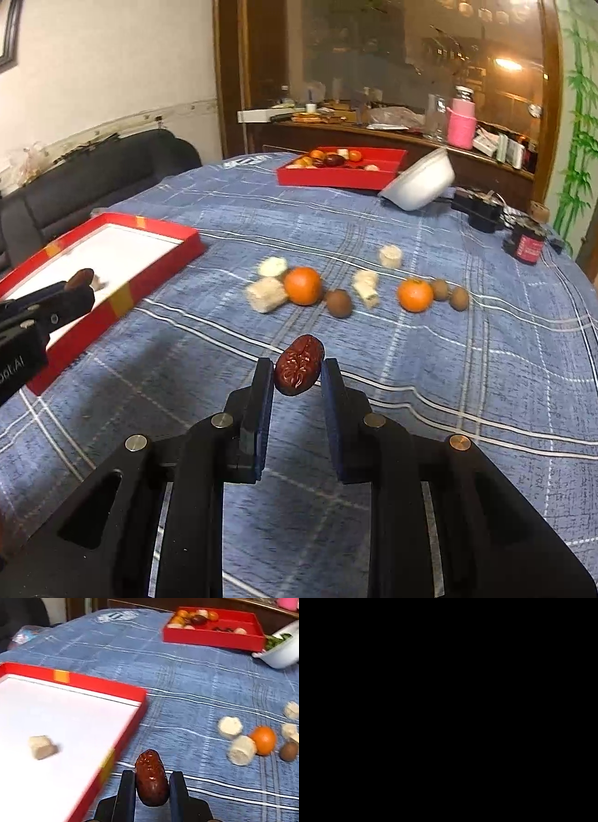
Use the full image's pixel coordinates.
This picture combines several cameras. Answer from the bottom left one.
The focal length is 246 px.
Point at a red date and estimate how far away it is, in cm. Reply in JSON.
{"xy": [151, 783], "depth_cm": 11.2}
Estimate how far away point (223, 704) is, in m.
0.341
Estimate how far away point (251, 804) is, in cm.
20.6
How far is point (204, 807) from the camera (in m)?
0.091
